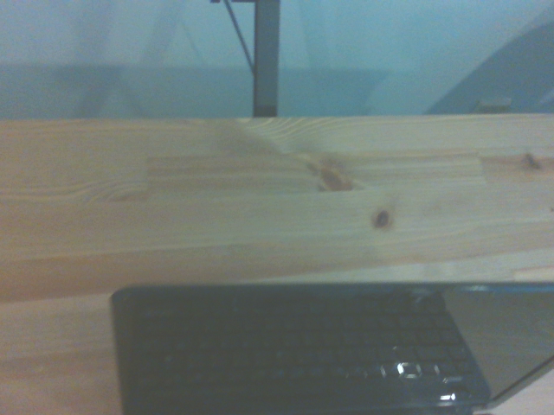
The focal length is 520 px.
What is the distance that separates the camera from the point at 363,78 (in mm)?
994

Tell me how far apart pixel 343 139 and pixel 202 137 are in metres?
0.147

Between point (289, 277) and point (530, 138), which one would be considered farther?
point (530, 138)

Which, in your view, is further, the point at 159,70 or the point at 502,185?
the point at 159,70

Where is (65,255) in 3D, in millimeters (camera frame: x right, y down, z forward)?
(-174, 35, 440)

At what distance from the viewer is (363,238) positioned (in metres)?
0.502

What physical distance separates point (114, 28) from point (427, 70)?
56.8 centimetres

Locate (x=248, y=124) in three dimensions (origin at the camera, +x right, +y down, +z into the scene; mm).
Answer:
(-26, -92, 533)

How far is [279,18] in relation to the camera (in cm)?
57.1

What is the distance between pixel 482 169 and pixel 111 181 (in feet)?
1.256

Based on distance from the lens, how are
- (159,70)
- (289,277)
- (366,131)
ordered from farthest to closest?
(159,70), (366,131), (289,277)

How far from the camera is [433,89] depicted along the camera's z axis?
3.468 feet

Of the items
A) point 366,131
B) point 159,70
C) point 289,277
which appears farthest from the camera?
point 159,70

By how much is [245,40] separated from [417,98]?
40.4cm

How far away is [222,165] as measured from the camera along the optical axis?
1.662ft

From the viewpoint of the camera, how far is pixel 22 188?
45.8cm

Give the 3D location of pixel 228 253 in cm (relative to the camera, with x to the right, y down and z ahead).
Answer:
(-4.2, 3.6, 46.8)

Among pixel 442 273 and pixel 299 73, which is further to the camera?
pixel 299 73

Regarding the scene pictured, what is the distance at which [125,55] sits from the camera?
0.859 meters

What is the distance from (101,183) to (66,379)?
0.170 meters

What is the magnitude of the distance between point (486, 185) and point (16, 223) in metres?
0.457

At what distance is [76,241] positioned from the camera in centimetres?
44.7

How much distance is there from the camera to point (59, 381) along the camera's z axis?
0.398 meters
